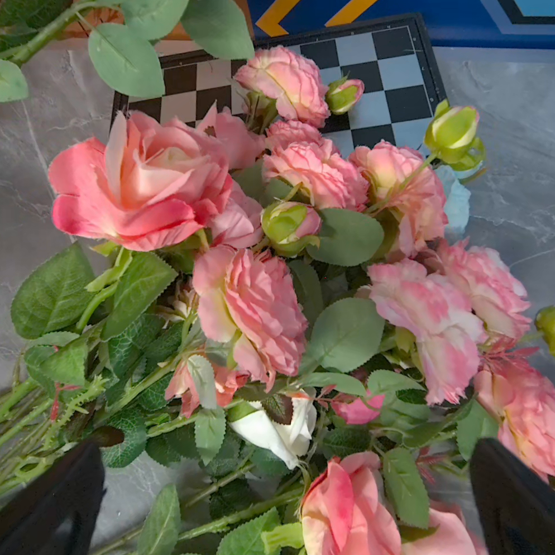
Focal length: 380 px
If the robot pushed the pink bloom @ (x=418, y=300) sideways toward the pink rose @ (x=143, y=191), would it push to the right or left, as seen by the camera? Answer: Left
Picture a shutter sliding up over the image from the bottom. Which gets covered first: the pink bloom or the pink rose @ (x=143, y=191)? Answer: The pink bloom
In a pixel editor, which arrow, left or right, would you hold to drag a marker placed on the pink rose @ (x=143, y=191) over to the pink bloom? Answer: Right
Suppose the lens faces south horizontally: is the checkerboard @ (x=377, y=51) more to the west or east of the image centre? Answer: West
